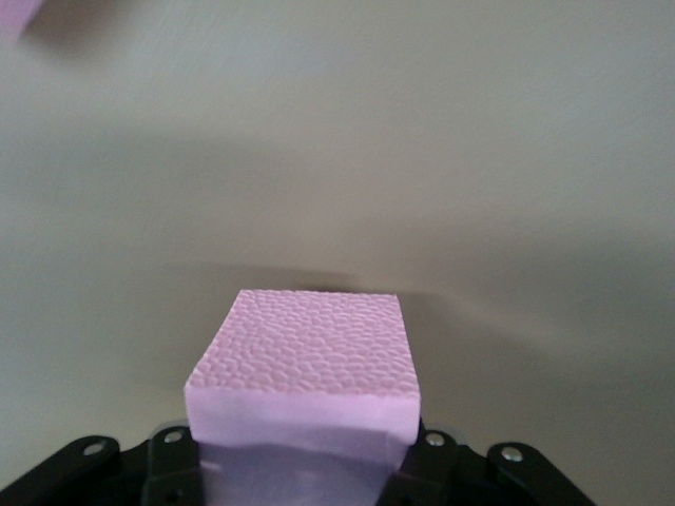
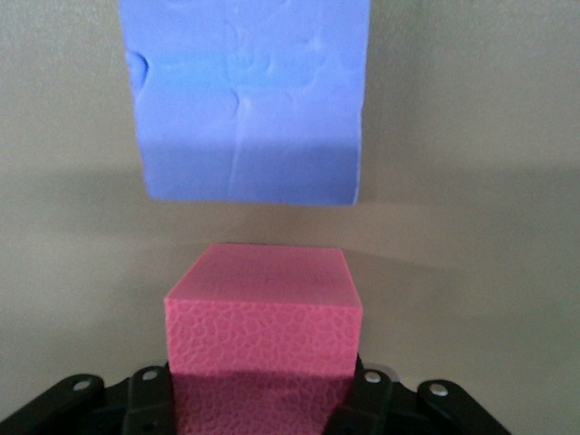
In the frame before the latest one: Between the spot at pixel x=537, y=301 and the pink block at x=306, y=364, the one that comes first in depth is the pink block at x=306, y=364.
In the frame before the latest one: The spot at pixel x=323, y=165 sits 17.9 cm from the camera.
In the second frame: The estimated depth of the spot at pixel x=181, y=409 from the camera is 11.1 cm.
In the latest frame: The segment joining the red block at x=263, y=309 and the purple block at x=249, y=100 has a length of 5.8 cm.
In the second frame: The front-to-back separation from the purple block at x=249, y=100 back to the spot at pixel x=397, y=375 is 8.5 cm.
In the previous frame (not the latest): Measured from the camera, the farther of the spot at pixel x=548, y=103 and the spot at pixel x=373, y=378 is the spot at pixel x=548, y=103.
